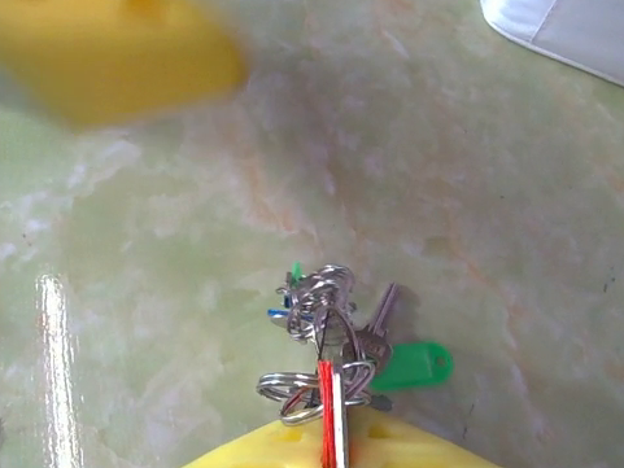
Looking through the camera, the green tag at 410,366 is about 25.6 cm away.
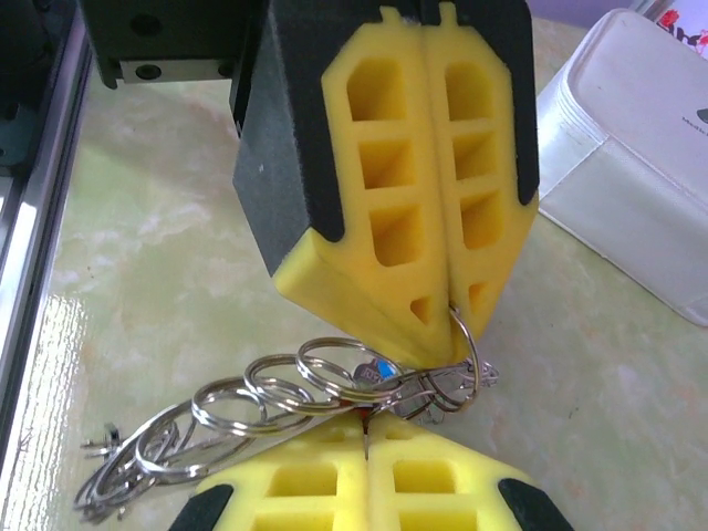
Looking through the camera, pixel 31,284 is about 24.1 cm away.
